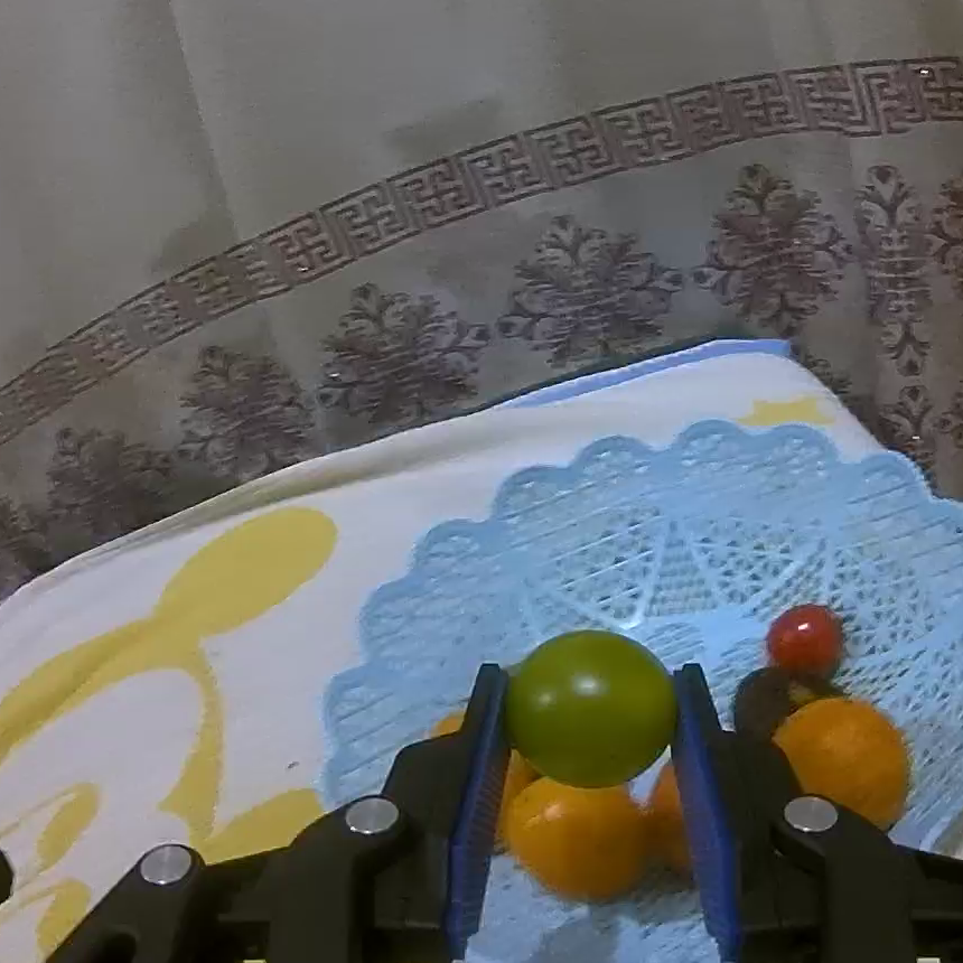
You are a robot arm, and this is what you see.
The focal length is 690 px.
**If a point cloud filter discards everything nearer than a cutoff distance, which of the small red fruit at (806, 637) or the round green fruit at (589, 702) could survive while the other is cut?**
the small red fruit

**If someone said the small red fruit at (806, 637) is to the right of the round green fruit at (589, 702) in this photo, would they be wrong?**
no

**If the arm adds an item to the left end of the row formed by the round green fruit at (589, 702) and the small red fruit at (806, 637), which one does it go next to, the round green fruit at (589, 702) or the small red fruit at (806, 637)?**
the round green fruit

**Where would you grab the blue lattice basket at (682, 545), its left or right side, to pull it in toward the middle of the image?**
left

